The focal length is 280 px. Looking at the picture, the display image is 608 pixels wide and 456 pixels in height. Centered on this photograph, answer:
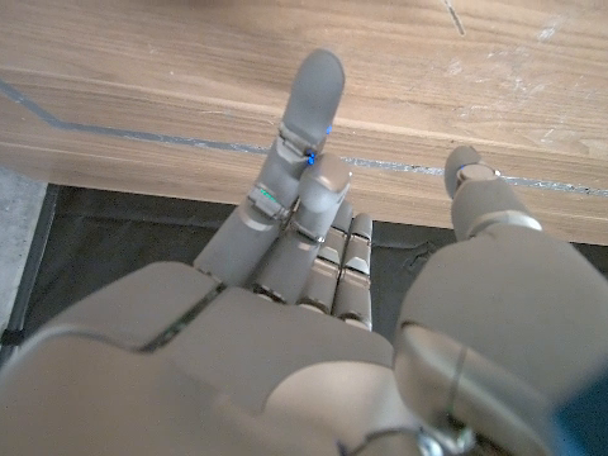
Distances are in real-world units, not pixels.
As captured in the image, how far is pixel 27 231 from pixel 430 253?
2.621 feet

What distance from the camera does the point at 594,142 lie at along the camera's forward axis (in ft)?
0.81

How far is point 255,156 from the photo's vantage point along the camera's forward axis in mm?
376

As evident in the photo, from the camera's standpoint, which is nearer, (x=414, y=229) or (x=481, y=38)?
(x=481, y=38)

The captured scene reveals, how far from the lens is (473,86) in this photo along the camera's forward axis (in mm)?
209

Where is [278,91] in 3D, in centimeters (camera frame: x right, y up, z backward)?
(-2.0, 10.7, -25.0)

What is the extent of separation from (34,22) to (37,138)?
24.4cm

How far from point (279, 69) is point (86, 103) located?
21.3 centimetres

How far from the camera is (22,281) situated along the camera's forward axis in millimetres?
602

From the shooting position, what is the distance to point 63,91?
0.977 ft

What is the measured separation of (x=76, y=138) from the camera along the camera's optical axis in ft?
1.29

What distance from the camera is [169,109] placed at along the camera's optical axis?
0.30m

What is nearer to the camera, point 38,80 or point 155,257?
point 38,80

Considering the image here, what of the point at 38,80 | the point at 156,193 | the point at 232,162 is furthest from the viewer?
the point at 156,193

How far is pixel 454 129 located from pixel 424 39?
110mm

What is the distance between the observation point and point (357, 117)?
0.27 m

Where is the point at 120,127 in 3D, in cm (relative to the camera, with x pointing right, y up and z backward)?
(-20.2, 10.4, -34.9)

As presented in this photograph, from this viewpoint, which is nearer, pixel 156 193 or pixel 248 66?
pixel 248 66

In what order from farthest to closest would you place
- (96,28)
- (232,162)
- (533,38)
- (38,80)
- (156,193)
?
(156,193) → (232,162) → (38,80) → (96,28) → (533,38)

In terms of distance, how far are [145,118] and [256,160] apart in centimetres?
12.4

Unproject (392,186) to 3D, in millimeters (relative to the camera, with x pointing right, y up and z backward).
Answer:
(133, 57, -412)

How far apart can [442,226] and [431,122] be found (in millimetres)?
377

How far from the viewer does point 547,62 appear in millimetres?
178
